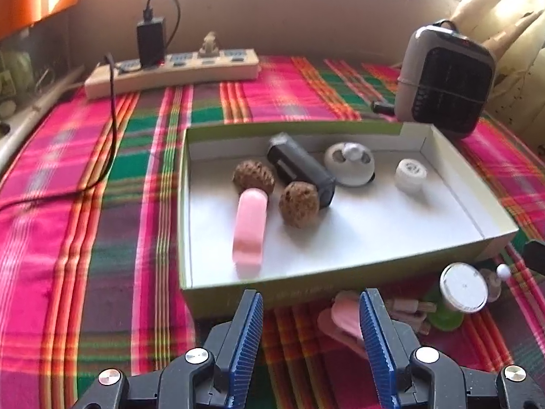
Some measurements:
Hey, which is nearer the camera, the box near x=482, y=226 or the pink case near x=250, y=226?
pink case
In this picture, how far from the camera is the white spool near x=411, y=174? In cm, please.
24.5
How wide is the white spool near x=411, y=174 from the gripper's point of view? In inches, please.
1.1
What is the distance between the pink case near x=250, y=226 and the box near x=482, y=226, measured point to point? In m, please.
0.198
